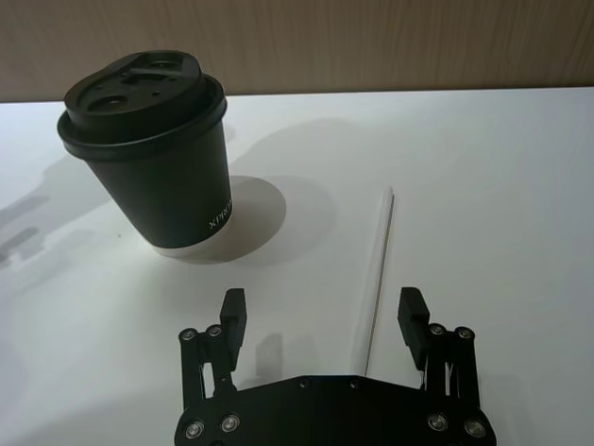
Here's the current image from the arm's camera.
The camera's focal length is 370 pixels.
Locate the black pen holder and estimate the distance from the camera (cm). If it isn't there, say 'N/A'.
N/A
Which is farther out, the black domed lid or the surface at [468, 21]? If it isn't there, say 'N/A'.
surface at [468, 21]
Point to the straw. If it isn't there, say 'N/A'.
[377, 270]
